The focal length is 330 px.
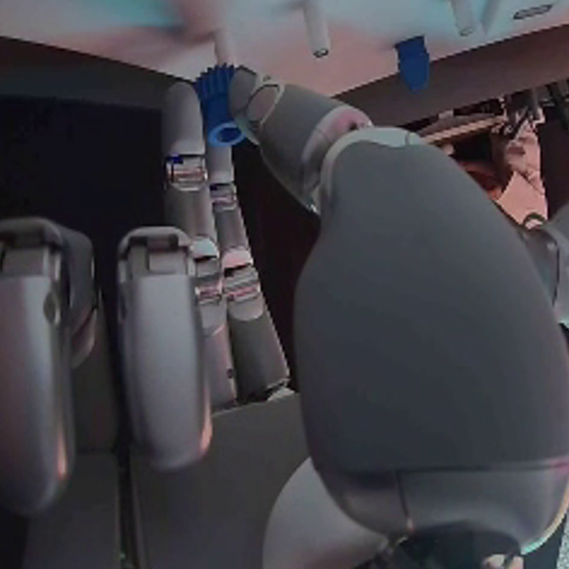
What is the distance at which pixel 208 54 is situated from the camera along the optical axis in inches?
5.22

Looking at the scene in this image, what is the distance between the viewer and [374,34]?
15.2 centimetres

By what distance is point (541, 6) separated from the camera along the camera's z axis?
11.6cm

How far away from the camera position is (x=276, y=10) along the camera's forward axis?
111 mm

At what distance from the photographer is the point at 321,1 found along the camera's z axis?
111 mm

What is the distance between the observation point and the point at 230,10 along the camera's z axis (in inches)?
4.04

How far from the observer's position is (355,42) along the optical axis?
0.156 meters

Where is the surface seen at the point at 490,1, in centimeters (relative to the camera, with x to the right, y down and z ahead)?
(10.8, -11.2, 11.8)

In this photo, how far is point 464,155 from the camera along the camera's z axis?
1.658 meters

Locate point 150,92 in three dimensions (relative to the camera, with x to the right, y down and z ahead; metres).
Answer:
(-0.079, -0.087, 0.165)

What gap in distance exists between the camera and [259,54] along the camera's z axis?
0.145m
